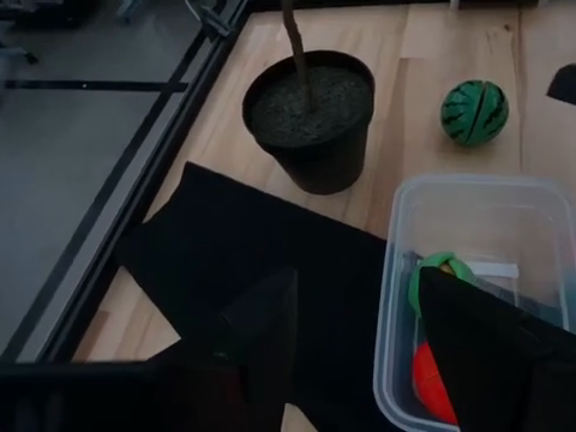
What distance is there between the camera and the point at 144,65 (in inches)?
90.90

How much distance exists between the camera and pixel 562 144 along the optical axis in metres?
0.372

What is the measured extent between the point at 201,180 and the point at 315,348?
23.4cm

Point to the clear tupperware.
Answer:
(485, 228)

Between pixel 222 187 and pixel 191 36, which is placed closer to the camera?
pixel 222 187

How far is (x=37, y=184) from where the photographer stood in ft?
6.444

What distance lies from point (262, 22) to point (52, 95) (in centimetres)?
221.6

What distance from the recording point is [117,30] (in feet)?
8.563

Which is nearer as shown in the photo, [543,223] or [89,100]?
[543,223]

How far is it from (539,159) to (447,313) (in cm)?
36.9

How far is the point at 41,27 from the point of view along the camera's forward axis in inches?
112.79

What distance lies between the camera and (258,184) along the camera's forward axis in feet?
1.461

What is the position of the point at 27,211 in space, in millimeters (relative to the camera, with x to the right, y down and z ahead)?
(-1181, -18, 1877)

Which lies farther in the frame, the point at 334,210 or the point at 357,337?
the point at 334,210

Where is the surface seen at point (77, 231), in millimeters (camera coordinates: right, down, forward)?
(-887, 65, 1732)

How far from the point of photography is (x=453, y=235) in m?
0.332

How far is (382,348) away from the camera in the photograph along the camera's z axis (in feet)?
0.775

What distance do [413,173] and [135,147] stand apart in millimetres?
1786
